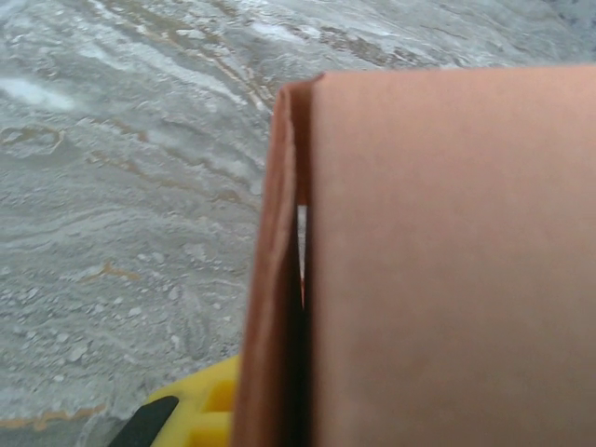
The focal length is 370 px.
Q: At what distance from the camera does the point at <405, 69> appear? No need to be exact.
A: about 30 cm
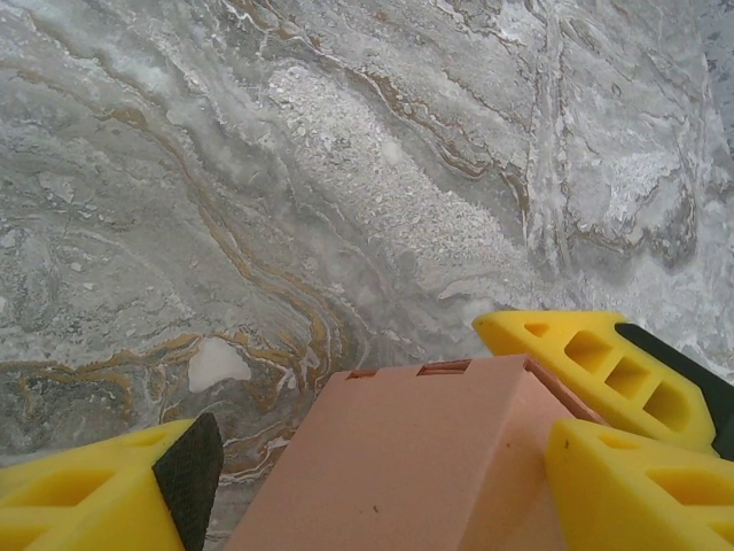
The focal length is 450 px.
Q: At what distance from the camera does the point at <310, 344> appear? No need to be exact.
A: about 18 cm
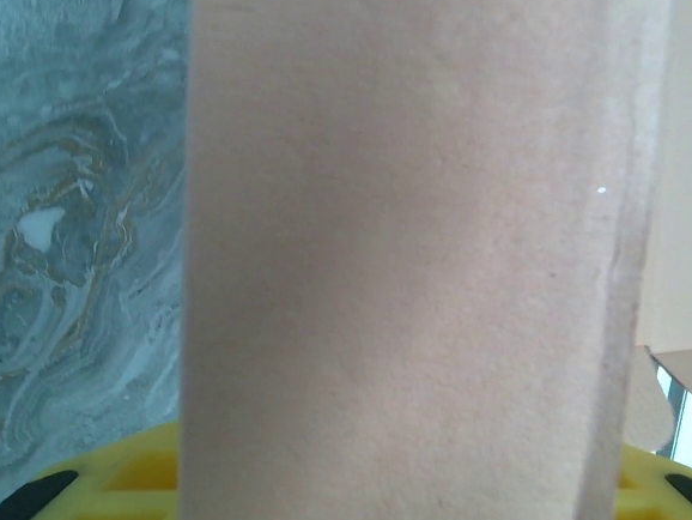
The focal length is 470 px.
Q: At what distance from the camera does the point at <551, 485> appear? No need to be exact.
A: about 5 cm
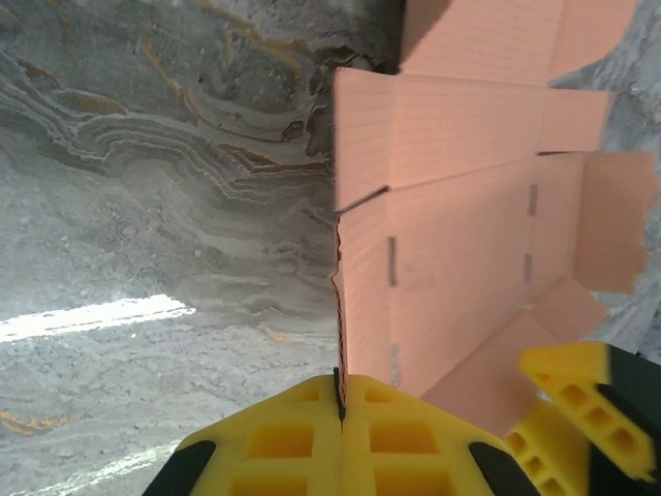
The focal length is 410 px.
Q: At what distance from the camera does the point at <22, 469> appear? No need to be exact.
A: about 14 cm
